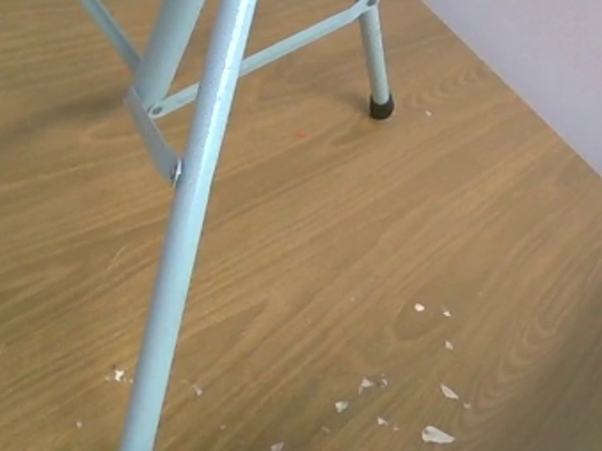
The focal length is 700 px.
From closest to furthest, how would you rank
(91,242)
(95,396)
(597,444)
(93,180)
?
(95,396)
(91,242)
(93,180)
(597,444)

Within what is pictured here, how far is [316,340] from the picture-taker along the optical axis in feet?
1.324

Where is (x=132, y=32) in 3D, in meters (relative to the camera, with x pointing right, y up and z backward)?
(-0.116, 0.133, -0.503)

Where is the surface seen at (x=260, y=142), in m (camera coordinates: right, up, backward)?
(-0.027, 0.057, -0.491)

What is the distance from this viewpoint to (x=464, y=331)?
46.3cm

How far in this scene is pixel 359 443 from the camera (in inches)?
14.61

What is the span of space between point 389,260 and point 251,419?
16.7 centimetres

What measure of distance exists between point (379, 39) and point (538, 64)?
0.342 metres

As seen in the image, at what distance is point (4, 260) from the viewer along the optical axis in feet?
1.150

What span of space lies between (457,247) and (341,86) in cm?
16.8

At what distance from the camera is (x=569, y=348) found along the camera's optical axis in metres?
0.502

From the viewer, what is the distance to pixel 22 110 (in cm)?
41.4

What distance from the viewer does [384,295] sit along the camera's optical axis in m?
0.451

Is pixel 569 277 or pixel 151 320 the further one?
pixel 569 277

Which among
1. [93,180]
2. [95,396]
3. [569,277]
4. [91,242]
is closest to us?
[95,396]

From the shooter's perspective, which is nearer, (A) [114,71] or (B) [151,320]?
(B) [151,320]

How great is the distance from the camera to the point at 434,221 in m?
0.524

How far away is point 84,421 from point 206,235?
13.7 cm

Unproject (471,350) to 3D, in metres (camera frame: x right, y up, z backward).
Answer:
(0.114, -0.084, -0.455)

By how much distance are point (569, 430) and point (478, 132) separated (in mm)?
294

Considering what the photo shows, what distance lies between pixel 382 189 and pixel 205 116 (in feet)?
0.903

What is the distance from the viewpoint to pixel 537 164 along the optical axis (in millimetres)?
652
